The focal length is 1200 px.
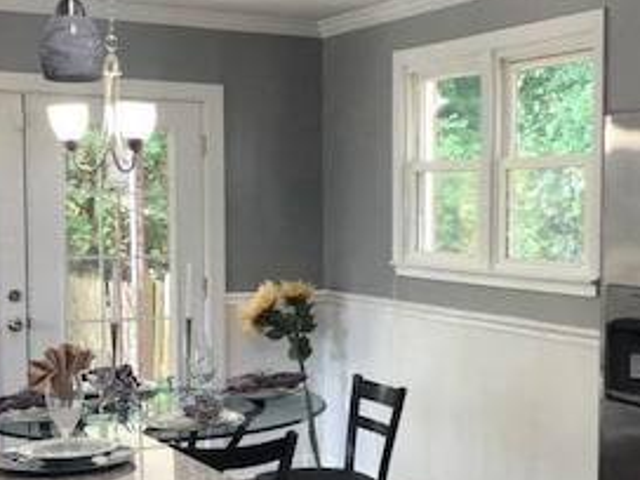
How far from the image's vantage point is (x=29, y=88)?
5.70 meters

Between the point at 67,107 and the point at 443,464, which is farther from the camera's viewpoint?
the point at 443,464

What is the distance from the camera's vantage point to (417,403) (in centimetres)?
563

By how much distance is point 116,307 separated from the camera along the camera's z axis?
5.93 m

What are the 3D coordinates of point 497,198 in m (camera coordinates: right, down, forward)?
(0.75, -0.17, 5.03)

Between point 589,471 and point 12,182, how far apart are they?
297cm

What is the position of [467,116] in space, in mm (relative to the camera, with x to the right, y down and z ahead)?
(653, -545, 5331)

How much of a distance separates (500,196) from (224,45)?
1823 mm

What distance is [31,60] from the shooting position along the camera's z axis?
5698mm

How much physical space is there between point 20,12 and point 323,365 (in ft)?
7.69

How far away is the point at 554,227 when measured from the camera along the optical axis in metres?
4.75

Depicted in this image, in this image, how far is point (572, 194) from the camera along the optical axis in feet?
15.2

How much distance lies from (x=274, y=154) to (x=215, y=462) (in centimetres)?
315

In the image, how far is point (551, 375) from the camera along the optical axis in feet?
15.3

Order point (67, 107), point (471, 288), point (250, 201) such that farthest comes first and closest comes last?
point (250, 201), point (471, 288), point (67, 107)

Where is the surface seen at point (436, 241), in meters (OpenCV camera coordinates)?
(0.55, 0.01, 5.59)

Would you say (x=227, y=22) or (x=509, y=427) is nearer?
(x=509, y=427)

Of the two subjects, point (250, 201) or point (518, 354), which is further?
point (250, 201)

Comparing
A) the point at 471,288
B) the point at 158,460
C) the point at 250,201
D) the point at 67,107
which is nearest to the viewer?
the point at 158,460

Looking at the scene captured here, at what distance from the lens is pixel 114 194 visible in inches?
232

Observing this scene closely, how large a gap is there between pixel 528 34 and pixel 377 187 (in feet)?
4.54

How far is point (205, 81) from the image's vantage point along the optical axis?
6.07m

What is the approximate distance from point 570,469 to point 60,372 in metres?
2.49
